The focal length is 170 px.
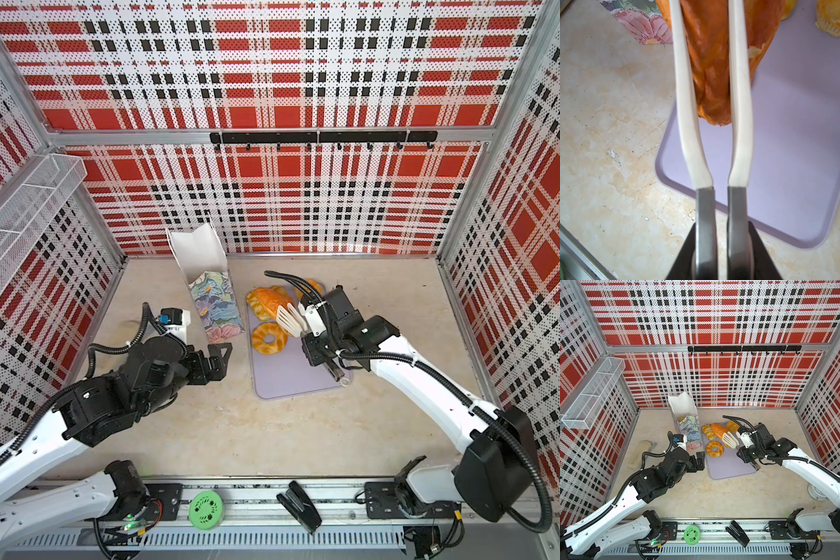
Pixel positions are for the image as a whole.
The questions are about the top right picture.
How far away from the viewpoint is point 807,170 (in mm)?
227

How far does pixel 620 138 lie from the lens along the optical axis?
1.100 ft

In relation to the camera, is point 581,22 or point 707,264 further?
point 581,22

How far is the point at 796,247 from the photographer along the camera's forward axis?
0.218 m

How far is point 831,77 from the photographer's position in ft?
0.742

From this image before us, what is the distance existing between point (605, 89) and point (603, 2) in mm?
144

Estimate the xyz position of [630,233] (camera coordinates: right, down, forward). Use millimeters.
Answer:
(-115, 146, 311)

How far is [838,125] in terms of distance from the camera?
0.218 m

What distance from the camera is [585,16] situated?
0.392 metres

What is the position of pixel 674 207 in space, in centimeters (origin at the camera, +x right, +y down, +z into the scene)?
(-3.8, 10.2, 28.9)

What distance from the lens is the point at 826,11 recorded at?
0.689 ft

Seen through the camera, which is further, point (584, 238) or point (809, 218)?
point (584, 238)

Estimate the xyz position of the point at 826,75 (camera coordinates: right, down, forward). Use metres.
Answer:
(0.185, -0.087, 0.229)

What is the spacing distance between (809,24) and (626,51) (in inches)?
12.90

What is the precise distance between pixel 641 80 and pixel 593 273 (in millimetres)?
327

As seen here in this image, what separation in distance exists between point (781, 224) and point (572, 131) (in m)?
0.408

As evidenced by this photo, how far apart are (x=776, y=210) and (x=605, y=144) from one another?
12.41 inches

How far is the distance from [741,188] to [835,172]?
0.228m

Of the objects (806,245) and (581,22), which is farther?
(581,22)

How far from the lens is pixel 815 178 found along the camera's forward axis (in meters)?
0.223

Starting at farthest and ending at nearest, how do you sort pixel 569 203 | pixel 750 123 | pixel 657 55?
pixel 569 203 → pixel 657 55 → pixel 750 123

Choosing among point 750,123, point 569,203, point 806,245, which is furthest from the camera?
point 569,203

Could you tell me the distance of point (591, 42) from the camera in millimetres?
380
